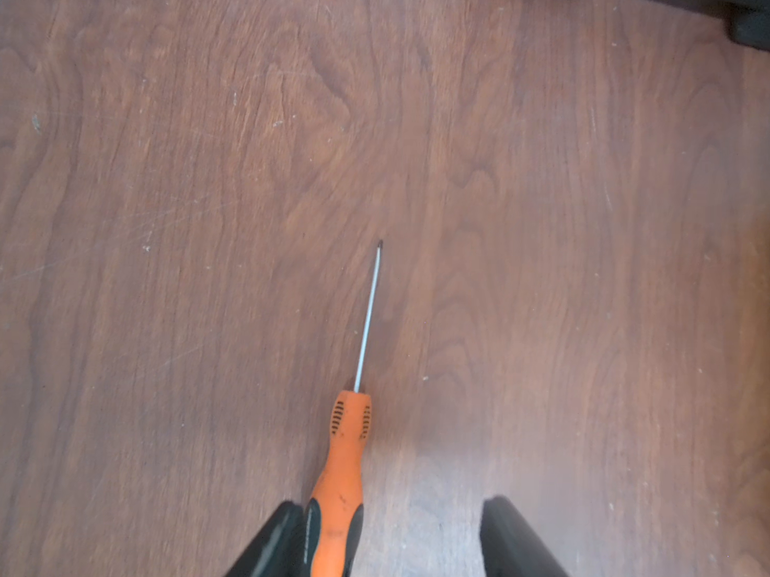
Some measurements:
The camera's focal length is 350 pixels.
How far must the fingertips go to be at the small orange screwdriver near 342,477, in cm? 6.5 cm away.
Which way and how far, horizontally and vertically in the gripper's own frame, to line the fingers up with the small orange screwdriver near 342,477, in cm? Shift 2.4 cm to the left and 4.2 cm down.
